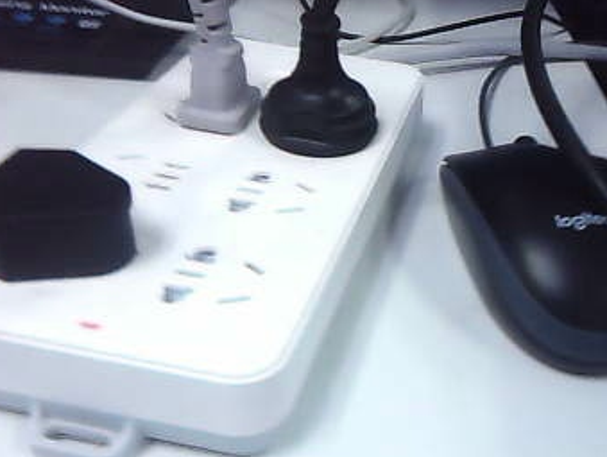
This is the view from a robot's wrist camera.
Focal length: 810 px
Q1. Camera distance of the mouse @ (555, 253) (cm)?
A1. The mouse @ (555, 253) sits about 22.5 cm away.

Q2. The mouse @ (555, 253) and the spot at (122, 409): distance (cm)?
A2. I'd say 12.2 cm.

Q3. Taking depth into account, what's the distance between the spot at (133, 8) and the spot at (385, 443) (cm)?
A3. Close to 32.4 cm.

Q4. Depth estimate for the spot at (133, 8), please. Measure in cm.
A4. It's roughly 45.5 cm from the lens.

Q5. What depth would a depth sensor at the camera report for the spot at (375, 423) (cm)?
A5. Roughly 20.6 cm from the viewpoint.

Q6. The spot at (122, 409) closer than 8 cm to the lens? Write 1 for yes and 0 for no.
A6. 0

